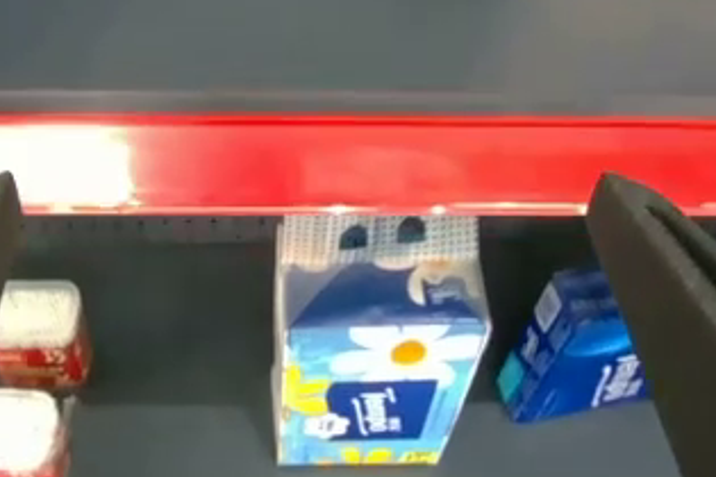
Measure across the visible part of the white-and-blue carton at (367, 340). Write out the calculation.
True span ≈ 13.8 cm
Opposite edges: (276, 340), (485, 340)
Span in pixels = 485 − 276 = 209 px
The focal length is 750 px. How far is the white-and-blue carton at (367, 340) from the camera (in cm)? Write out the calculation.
Distance = focal length × true span ÷ span in pixels = 750 × 13.8 ÷ 209 = 49.5 cm
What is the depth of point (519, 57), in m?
0.31
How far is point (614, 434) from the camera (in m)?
0.65
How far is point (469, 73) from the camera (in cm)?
30.2
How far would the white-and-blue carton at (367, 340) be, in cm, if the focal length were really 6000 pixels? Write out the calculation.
Distance = focal length × true span ÷ span in pixels = 6000 × 13.8 ÷ 209 = 396.2 cm
